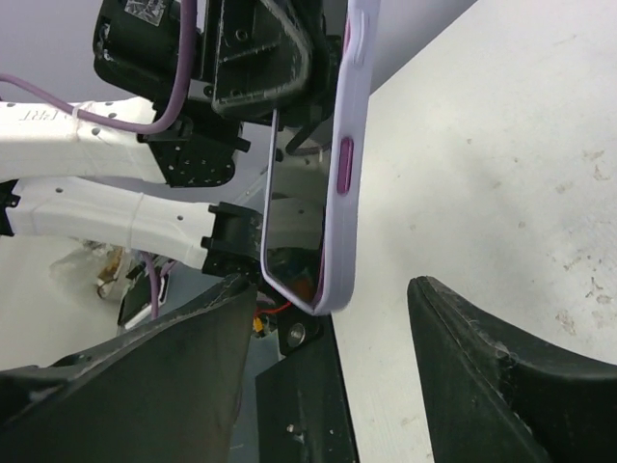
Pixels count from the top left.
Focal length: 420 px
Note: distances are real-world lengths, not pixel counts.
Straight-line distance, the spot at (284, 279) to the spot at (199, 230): 0.323 m.
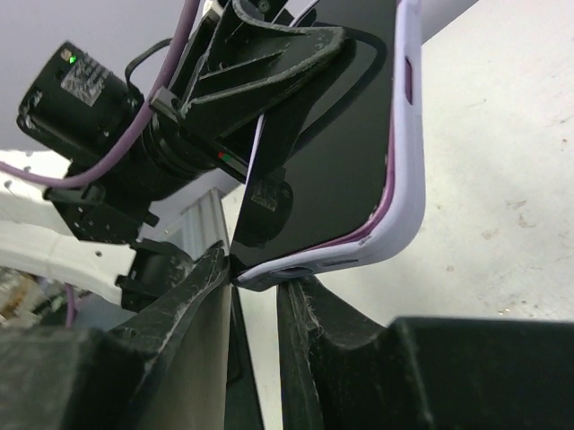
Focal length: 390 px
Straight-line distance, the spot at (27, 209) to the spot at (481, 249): 0.409 m.
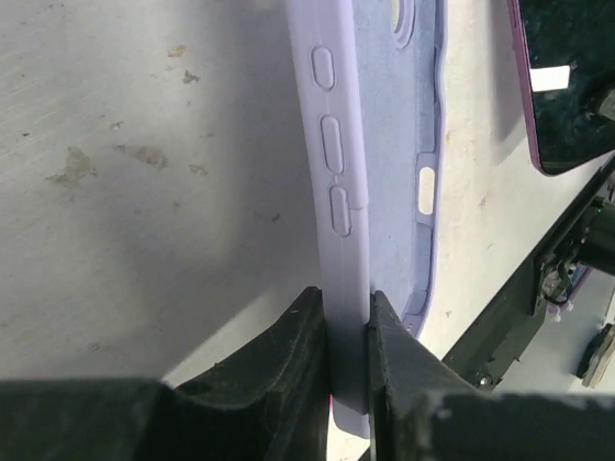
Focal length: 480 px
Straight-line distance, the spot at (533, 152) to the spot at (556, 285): 0.235 m.
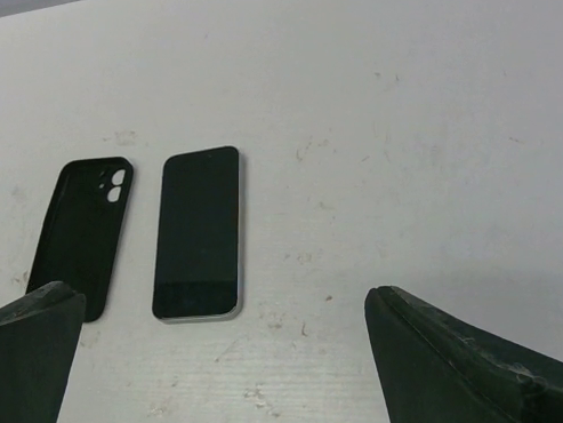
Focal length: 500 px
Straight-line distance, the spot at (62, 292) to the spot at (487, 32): 0.411 m.
